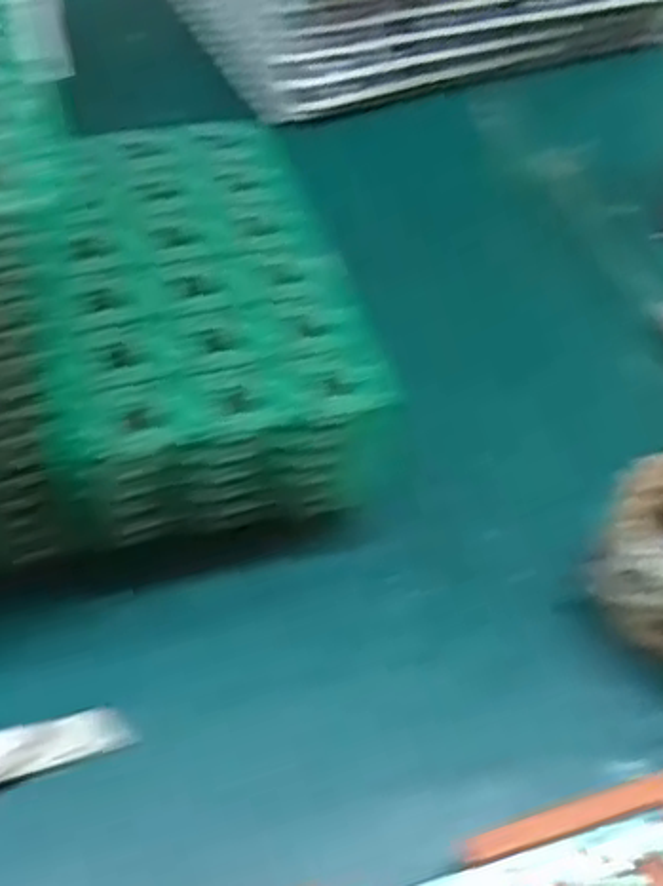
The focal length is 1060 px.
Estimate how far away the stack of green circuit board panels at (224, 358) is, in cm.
48.4
